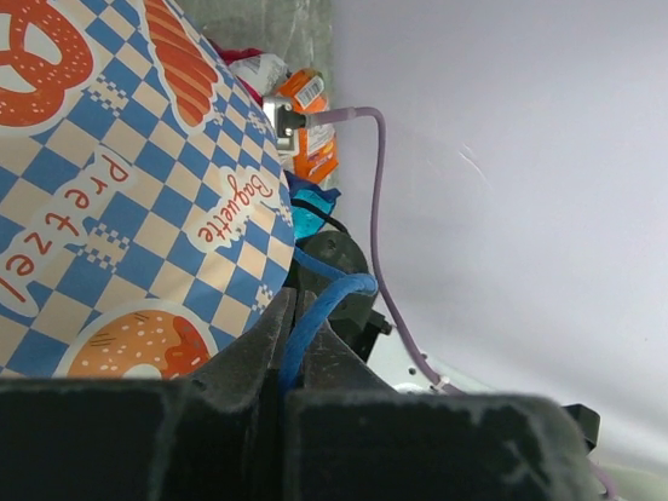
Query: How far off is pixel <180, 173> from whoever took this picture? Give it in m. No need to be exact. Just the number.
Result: 0.18
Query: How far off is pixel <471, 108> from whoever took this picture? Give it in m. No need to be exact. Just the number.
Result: 0.69
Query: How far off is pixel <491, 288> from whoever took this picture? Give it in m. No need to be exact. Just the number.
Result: 0.79
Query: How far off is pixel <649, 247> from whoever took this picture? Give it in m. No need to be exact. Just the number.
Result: 0.65
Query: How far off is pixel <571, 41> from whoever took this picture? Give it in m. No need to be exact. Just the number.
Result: 0.60
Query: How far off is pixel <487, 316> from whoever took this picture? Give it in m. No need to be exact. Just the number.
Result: 0.82
